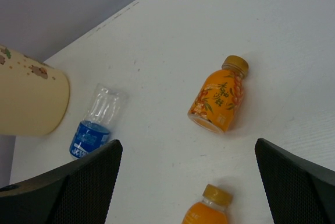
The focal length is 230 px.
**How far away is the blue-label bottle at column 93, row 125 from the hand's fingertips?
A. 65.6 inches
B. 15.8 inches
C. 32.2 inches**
B

